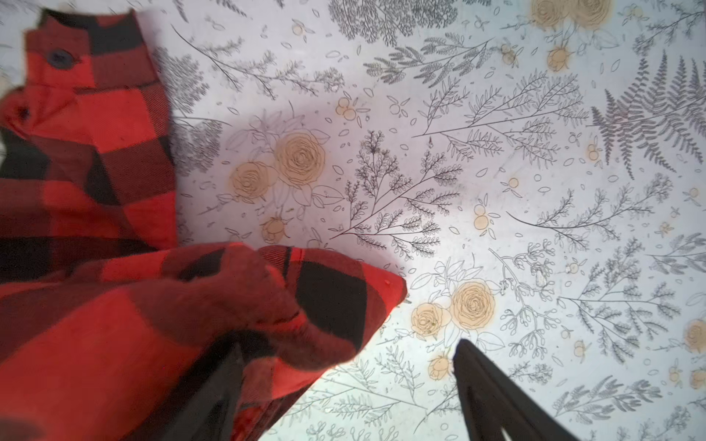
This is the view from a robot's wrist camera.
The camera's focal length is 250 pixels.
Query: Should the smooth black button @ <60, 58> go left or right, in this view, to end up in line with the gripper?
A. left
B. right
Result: B
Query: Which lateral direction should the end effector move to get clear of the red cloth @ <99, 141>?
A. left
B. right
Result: B
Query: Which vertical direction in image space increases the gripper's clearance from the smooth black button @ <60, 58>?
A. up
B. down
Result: B
